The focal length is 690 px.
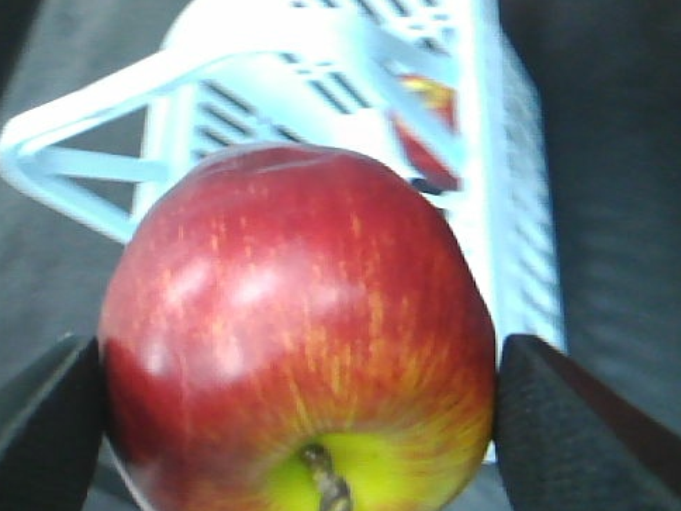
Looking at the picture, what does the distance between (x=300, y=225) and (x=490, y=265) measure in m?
0.14

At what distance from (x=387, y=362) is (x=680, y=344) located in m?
0.29

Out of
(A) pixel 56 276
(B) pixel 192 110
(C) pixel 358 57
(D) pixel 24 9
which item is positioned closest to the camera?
(C) pixel 358 57

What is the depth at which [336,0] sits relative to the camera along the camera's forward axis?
0.41m

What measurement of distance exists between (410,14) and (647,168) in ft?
0.52

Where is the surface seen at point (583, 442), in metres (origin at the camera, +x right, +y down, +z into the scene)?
(0.031, 0.024, 0.094)

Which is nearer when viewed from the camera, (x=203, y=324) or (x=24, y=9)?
(x=203, y=324)

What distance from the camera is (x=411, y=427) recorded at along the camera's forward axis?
0.12 meters

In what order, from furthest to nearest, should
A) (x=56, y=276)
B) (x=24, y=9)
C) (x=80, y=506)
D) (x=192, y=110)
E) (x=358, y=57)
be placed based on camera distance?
1. (x=24, y=9)
2. (x=56, y=276)
3. (x=192, y=110)
4. (x=358, y=57)
5. (x=80, y=506)

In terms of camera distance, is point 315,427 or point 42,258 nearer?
point 315,427

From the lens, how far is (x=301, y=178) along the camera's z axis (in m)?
0.12

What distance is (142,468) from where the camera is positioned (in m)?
0.12

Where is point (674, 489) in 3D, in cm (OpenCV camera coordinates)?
(3.5, 2.4, 7.8)

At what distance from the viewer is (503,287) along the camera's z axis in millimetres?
251

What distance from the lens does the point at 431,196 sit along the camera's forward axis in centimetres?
44.8

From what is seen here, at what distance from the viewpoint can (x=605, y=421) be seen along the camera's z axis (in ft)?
0.30

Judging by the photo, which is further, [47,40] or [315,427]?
[47,40]

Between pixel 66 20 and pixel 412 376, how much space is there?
0.86 metres

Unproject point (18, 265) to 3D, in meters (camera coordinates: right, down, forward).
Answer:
(-0.339, 0.011, 0.729)

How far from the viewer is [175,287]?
0.11 metres

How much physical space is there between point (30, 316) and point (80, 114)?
46.1cm

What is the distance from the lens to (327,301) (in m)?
0.11
